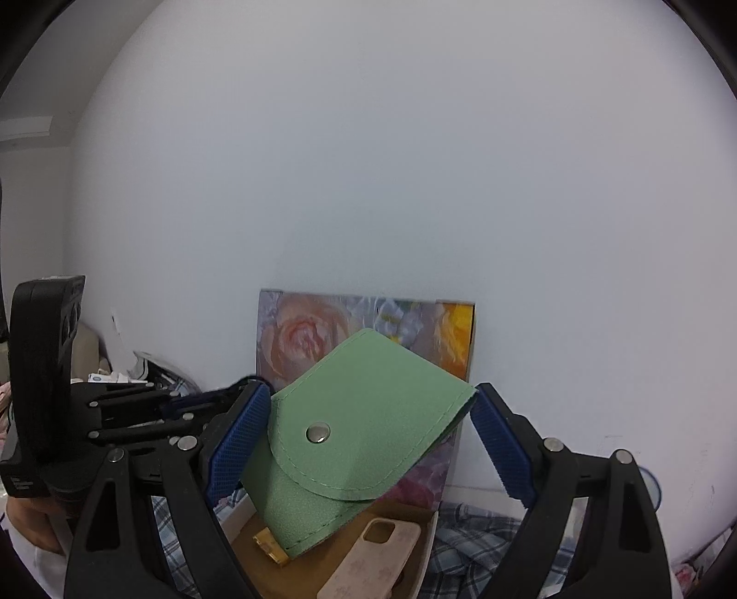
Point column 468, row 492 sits 0.344 m from the camera.
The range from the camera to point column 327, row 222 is 0.357 m.
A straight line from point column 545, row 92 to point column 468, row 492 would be 0.550 m long.
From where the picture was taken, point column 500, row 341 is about 0.313 m away.
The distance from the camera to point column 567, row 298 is 0.273 m.
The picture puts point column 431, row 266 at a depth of 0.317 m.
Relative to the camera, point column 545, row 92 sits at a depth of 0.214 m.
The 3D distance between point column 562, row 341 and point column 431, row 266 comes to 0.185 m.
